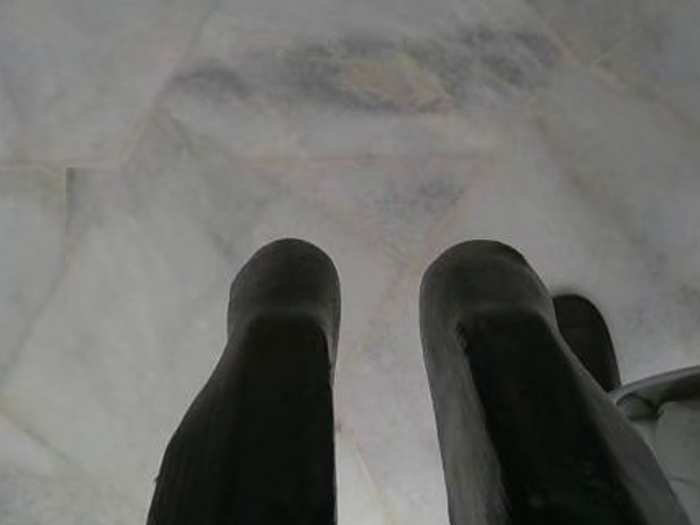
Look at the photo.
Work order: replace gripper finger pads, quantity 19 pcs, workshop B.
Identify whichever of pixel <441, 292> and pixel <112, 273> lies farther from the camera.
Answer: Pixel <112, 273>.
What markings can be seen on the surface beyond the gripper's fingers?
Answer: It has uneven grey veins and patches, with some faint pinkish and yellowish streaks.
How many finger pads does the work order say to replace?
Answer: The work order says to replace 19 finger pads.
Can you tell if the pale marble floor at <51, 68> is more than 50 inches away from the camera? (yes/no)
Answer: No.
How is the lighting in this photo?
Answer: The lighting is rather dim and flat, and the fingers look very dark.
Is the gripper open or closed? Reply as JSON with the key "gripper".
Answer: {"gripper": "open"}
